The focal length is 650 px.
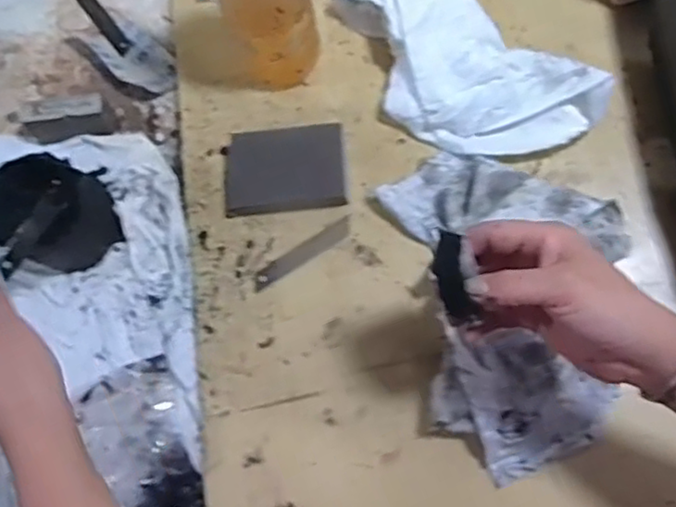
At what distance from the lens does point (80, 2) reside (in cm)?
68.2

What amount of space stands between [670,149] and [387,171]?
250 millimetres

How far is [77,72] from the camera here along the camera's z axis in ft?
2.17

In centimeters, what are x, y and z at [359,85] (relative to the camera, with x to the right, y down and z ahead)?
(2.2, -15.7, 60.9)

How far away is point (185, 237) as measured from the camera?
59.7cm

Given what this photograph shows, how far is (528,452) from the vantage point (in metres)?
0.50

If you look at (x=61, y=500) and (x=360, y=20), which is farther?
(x=360, y=20)

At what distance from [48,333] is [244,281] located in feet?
0.60

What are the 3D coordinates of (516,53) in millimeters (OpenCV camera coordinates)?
(154, -173, 547)

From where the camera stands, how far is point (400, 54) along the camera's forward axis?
56.5 centimetres

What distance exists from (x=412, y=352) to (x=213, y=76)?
1.043 ft

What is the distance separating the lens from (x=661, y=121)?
1.822 feet

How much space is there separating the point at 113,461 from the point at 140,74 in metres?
0.35

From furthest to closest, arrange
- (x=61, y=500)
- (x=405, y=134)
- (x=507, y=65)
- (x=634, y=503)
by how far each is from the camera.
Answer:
(x=405, y=134) → (x=507, y=65) → (x=634, y=503) → (x=61, y=500)

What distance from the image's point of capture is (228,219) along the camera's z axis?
595 millimetres

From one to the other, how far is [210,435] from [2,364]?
187 millimetres

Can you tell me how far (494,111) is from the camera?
554 mm

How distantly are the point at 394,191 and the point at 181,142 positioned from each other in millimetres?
207

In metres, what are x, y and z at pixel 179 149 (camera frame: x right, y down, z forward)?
(-0.146, -0.098, 0.629)

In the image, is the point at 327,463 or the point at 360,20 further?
the point at 360,20

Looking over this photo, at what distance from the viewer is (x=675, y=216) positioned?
1.749 feet

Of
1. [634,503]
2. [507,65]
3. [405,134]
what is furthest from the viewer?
[405,134]
